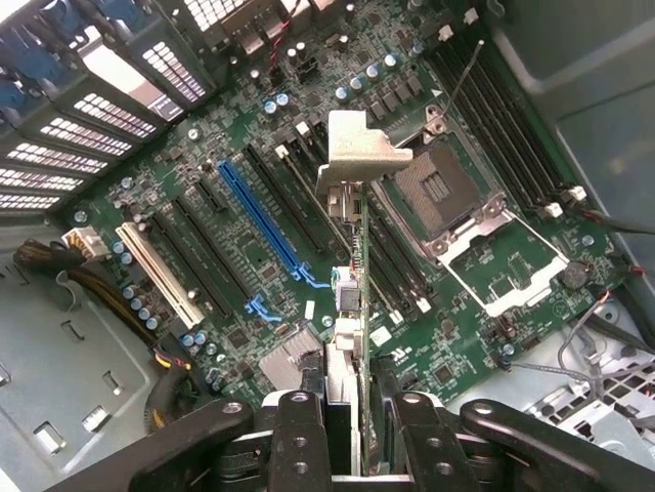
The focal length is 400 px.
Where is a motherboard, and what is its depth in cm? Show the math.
Location: (215, 224)
Edges: (185, 350), (524, 97)
Size in pixels = sqrt((524 - 185)**2 + (350 - 97)**2) = 423 px
Physical size ~ 30.6 cm
Distance from the camera = focal length * physical size / size in pixels = 400 * 30.6 / 423 = 28.9 cm
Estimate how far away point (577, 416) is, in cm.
23.8
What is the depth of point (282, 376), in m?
0.293
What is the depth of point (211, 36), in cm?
24.9
